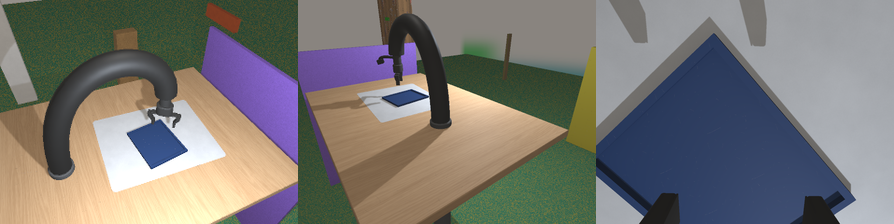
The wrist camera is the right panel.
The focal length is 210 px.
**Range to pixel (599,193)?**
Roughly 8.3 inches from the viewpoint.

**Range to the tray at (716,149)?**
Roughly 7.7 inches from the viewpoint.

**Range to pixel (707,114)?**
Roughly 7.3 inches from the viewpoint.

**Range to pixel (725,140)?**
Roughly 7.6 inches from the viewpoint.

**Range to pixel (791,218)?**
Roughly 8.4 inches from the viewpoint.

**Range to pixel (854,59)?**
Roughly 7.0 inches from the viewpoint.

